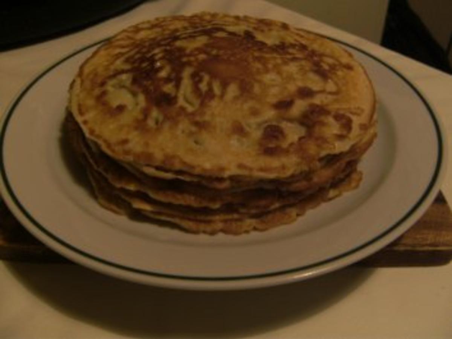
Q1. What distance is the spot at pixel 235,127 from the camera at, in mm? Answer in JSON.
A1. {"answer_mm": 542}

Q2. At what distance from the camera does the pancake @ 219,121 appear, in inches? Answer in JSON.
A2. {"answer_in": 21.5}

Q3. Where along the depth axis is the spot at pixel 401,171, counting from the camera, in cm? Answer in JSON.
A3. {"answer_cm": 57.0}

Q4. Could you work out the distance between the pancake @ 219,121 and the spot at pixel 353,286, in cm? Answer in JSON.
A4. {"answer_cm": 13.4}

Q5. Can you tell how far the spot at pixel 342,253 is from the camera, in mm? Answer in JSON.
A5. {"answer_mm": 506}

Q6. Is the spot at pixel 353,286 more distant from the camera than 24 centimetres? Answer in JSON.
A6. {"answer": true}

